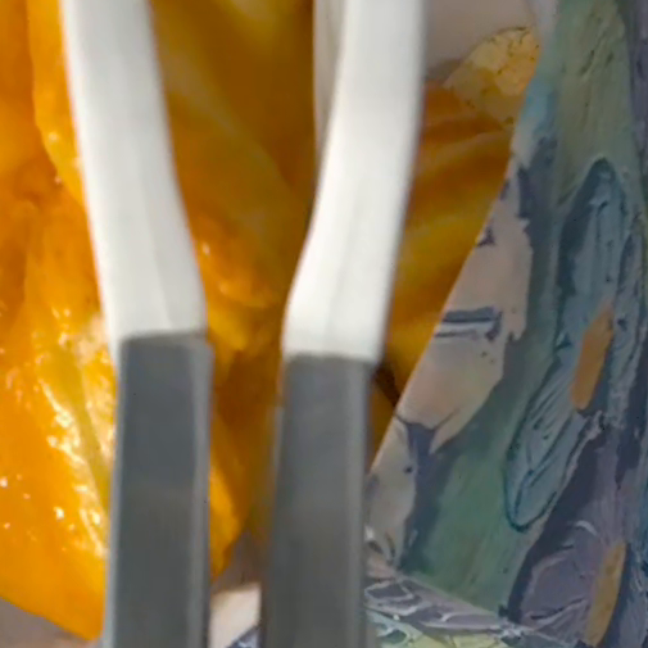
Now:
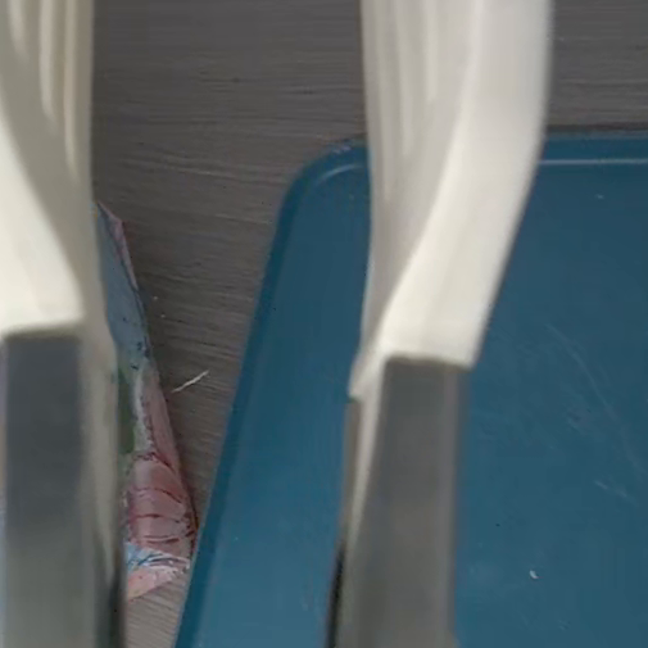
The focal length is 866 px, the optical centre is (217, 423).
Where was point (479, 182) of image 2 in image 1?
moved
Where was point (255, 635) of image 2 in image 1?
out of view
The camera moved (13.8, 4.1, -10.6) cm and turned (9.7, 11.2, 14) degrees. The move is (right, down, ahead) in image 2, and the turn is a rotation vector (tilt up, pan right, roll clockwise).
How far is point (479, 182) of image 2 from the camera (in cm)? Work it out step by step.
Match in image 1: it moved, so can't triangulate
Depth by eye ≈ 6.6 cm
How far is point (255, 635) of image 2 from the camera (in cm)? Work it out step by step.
Match in image 1: out of view, so can't triangulate
Depth by eye ≈ 39.8 cm
